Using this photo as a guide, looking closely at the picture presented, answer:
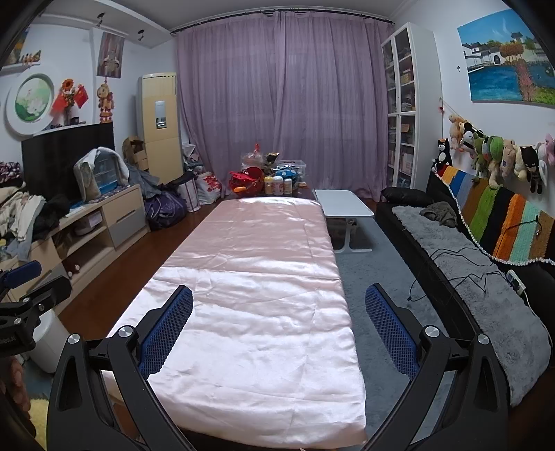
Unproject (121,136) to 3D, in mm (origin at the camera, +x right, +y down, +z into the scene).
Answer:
(-1781, -1052, 1797)

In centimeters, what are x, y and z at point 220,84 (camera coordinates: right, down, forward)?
(-67.9, -172.3, 207.4)

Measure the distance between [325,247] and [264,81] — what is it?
7.348ft

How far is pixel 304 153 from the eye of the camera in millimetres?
2346

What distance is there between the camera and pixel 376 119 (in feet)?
6.80

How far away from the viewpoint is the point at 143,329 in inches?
2.68

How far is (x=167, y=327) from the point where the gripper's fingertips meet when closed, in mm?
71

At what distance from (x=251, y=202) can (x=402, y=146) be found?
1.73 m

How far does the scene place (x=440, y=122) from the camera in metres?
1.35

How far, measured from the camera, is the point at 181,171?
2262 mm

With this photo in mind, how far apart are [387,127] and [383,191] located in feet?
3.10

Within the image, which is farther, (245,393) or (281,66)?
(281,66)

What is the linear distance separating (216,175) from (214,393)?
2.60m

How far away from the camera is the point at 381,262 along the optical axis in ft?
4.00

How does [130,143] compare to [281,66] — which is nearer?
[130,143]

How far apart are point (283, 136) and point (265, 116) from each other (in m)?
0.33

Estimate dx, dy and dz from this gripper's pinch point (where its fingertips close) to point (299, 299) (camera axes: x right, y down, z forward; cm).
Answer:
(5.0, 12.8, 34.2)

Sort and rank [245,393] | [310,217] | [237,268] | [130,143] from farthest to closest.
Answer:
[130,143], [310,217], [237,268], [245,393]

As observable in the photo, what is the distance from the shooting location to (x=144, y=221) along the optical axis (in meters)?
1.71

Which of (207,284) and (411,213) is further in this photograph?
(411,213)

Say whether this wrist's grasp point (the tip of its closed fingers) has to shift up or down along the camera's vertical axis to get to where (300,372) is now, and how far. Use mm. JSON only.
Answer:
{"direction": "down", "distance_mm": 208}

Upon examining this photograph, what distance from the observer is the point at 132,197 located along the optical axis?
153.7cm

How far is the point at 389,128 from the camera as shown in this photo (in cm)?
203.8

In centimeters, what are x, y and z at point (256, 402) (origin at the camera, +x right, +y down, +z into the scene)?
(-3.2, 27.1, 25.0)

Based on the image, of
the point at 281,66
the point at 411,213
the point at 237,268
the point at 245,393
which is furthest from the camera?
the point at 281,66

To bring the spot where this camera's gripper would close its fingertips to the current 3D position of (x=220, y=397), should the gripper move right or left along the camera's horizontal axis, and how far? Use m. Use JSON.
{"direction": "left", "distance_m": 0.092}

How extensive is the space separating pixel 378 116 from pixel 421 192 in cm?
109.9
